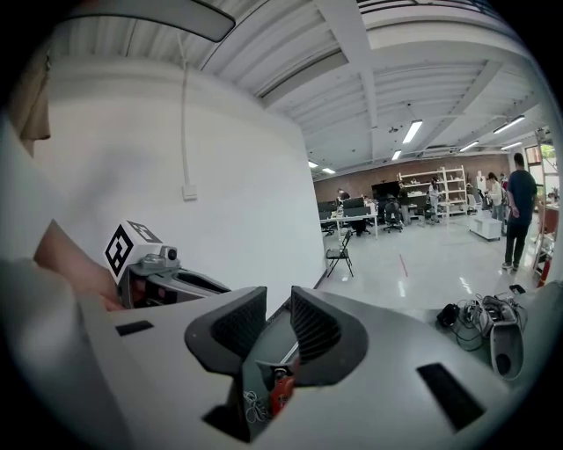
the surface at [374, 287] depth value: 1.68 meters
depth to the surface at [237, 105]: 1.07 meters
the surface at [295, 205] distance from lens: 1.73 meters
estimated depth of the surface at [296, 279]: 1.61 meters
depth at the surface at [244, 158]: 1.14 meters
